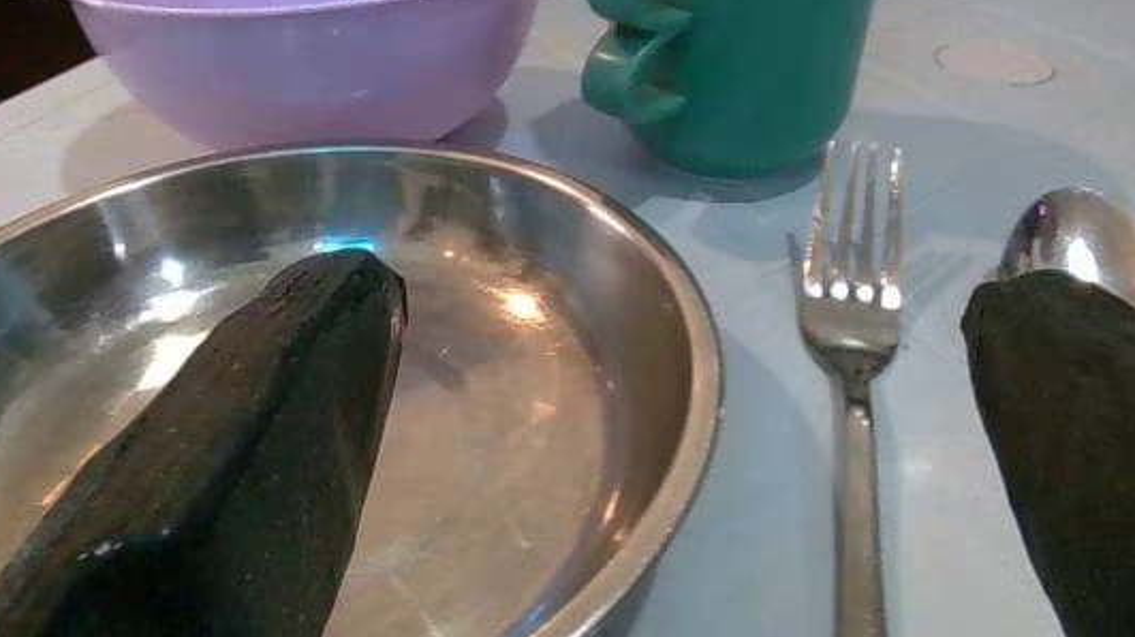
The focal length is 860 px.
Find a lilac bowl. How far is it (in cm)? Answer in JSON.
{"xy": [368, 20], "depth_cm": 20.7}
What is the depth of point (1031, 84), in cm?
33.8
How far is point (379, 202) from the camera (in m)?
0.213
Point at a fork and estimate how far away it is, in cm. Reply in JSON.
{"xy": [849, 298], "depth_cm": 20.5}
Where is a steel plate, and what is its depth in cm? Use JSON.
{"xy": [550, 432], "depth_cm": 17.1}
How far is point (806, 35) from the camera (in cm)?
22.9
